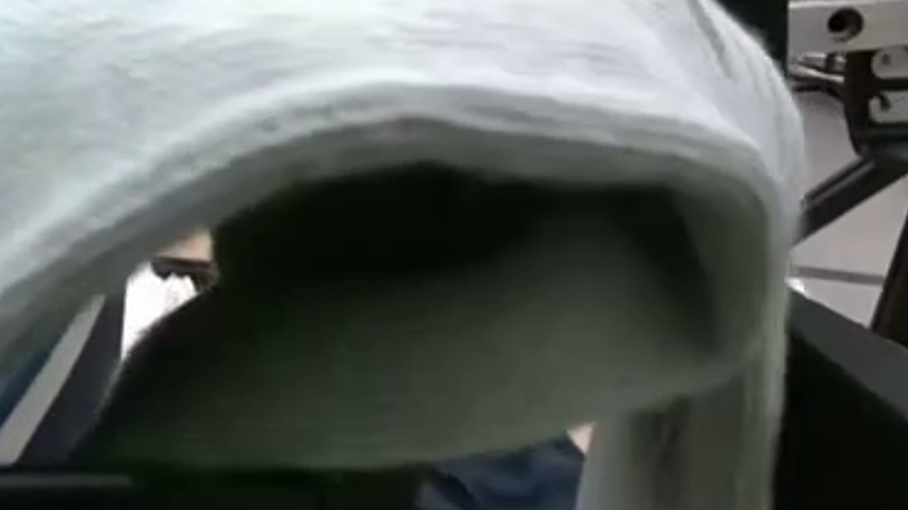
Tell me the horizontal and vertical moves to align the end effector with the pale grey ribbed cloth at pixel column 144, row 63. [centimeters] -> Left 3.4 cm / up 4.2 cm.
